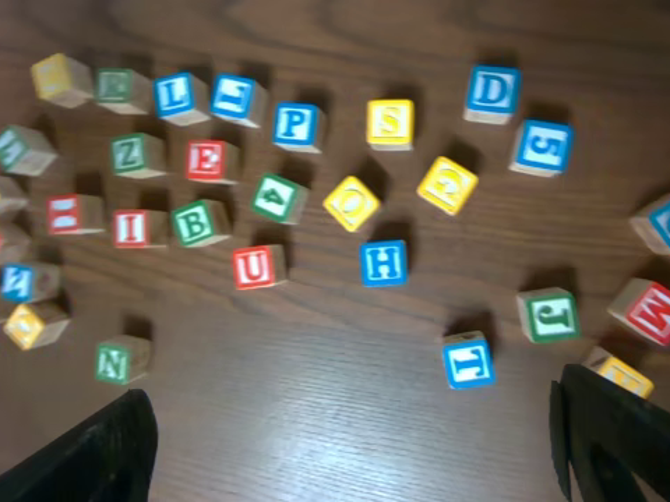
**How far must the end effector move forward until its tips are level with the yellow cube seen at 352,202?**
9.3 inches

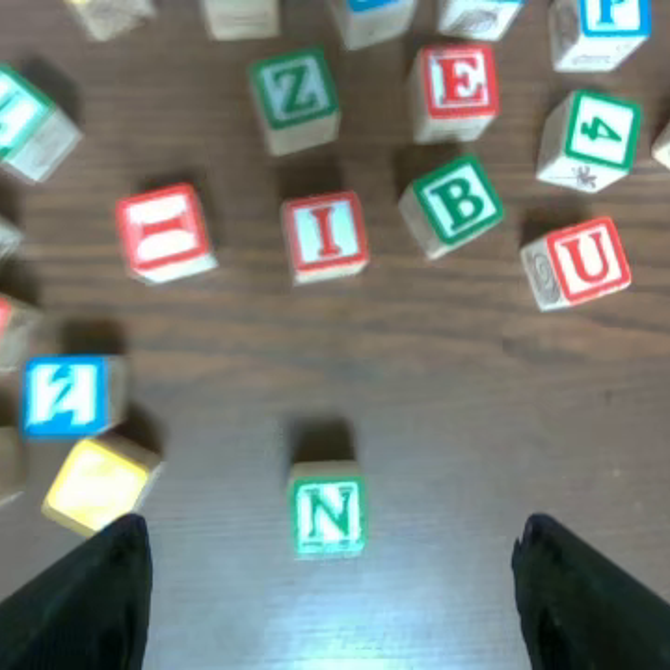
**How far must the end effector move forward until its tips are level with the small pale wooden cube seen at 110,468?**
4.6 inches

